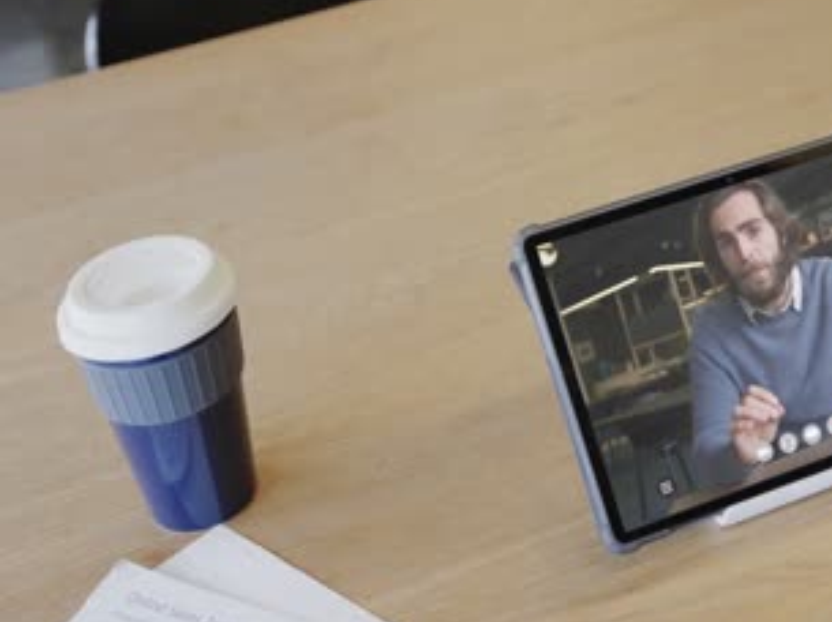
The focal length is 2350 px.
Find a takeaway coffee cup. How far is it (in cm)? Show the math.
Pixel: (167, 372)
Edge pixels: (129, 244), (211, 525)
Size in pixels = √((211 − 129)² + (525 − 244)²) = 293 px
Real size ≈ 15.3 cm
Depth = focal length × real size / size in pixels = 2350 × 15.3 / 293 = 122.7 cm
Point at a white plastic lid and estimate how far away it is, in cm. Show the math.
Pixel: (145, 298)
Edge pixels: (58, 328), (233, 271)
Size in pixels = √((233 − 58)² + (328 − 271)²) = 184 px
Real size ≈ 9.5 cm
Depth = focal length × real size / size in pixels = 2350 × 9.5 / 184 = 121.3 cm
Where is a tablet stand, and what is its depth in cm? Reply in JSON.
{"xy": [811, 486], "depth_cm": 126.4}
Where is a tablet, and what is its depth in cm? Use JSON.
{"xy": [759, 326], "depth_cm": 126.8}
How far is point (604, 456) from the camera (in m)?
1.24
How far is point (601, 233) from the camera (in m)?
1.25
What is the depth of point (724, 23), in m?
1.66
